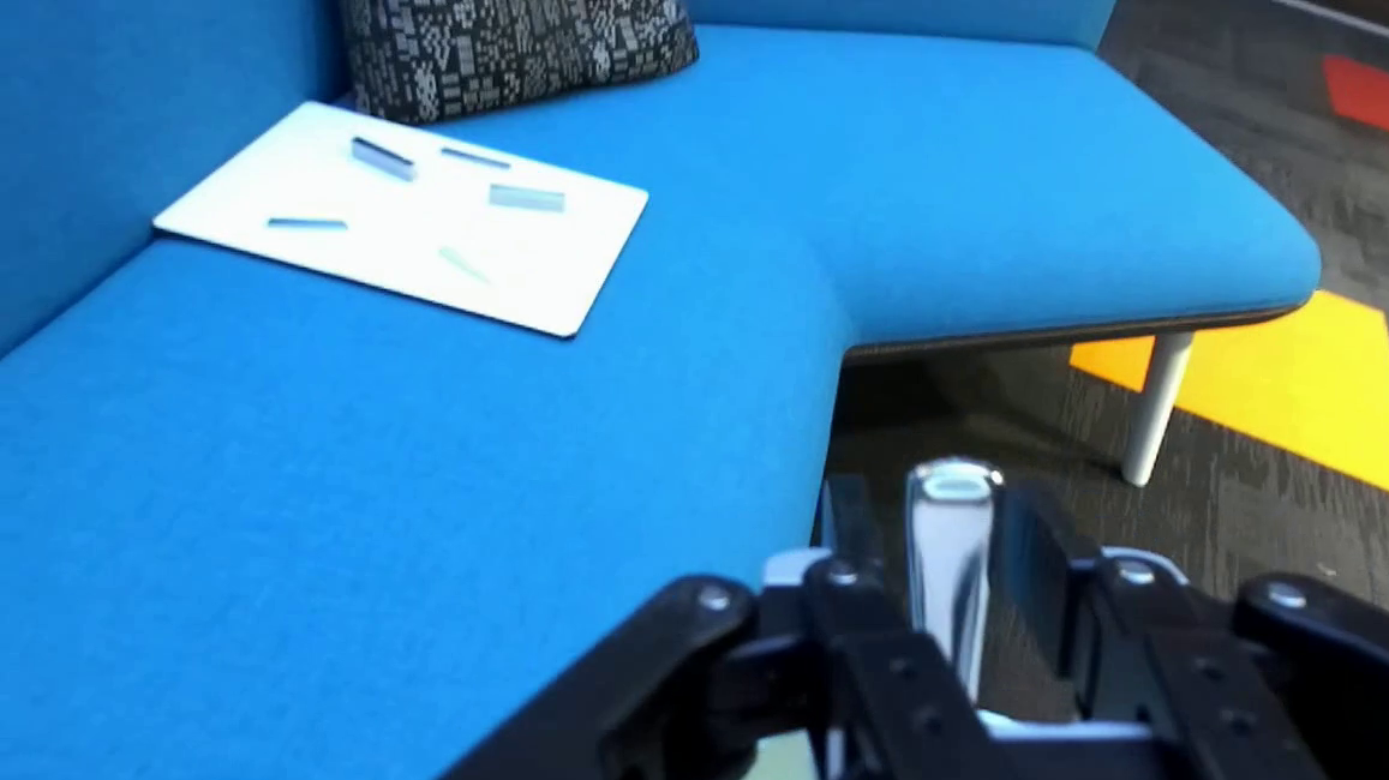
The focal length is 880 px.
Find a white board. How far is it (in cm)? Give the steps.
Position in the image: (480, 258)
Edge pixels: (225, 163), (612, 266)
Span in the image = sqrt((612 - 225)^2 + (266 - 163)^2) = 400 px
True span ≈ 28.7 cm
Depth = focal length * true span / span in the image = 880 * 28.7 / 400 = 63.1 cm
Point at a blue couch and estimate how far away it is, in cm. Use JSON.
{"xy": [599, 419], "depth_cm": 57.1}
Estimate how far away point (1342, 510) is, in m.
1.31
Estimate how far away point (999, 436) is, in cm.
127.4
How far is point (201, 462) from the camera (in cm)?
48.7
